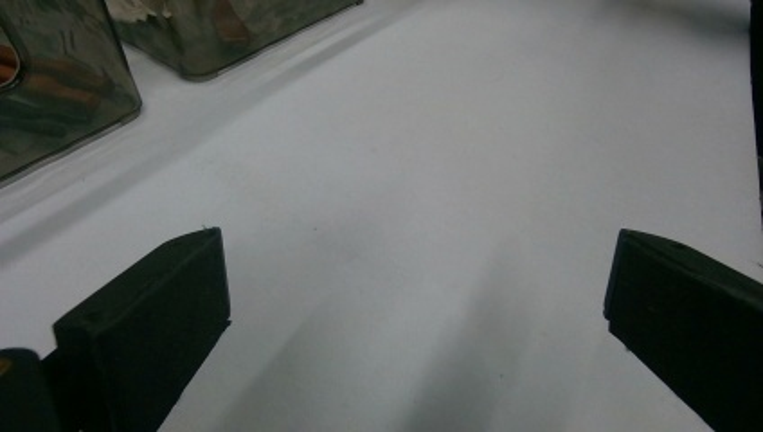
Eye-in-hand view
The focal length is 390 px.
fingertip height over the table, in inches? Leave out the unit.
1.2
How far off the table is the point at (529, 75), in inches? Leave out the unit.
0.0
